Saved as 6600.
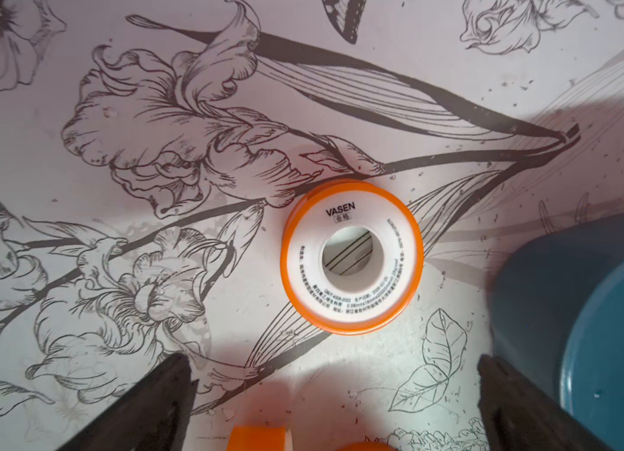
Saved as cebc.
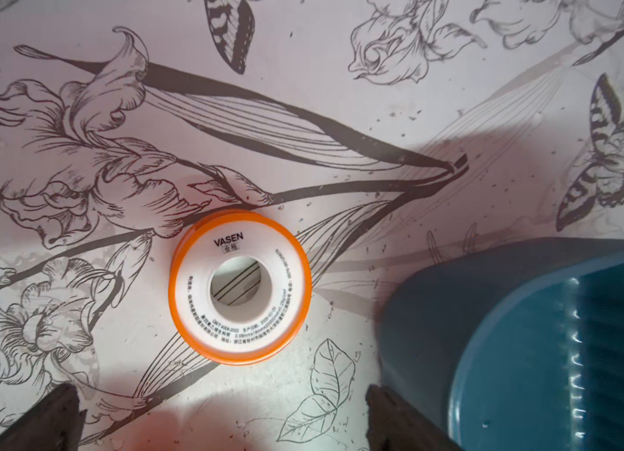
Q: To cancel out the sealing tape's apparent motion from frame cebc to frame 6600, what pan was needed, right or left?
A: Right.
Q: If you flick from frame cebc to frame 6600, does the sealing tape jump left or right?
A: Right.
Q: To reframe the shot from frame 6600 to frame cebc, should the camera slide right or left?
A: Right.
